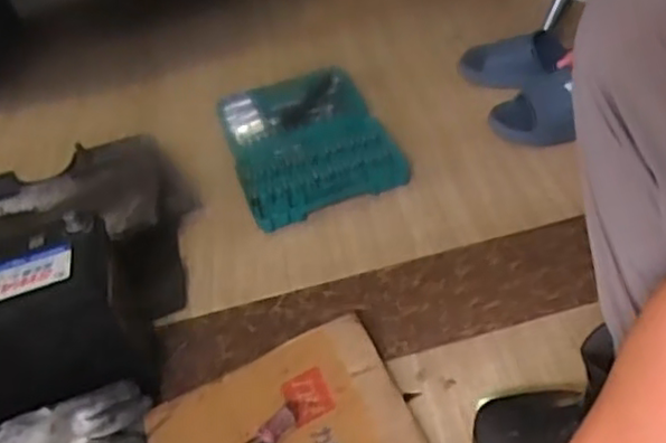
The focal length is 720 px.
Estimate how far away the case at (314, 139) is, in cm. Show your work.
Edges: (239, 184), (389, 132)
True span ≈ 27.1 cm
Span in the image = √((389 - 239)² + (184 - 132)²) = 159 px
Distance from the camera = focal length × true span / span in the image = 720 × 27.1 / 159 = 122.7 cm
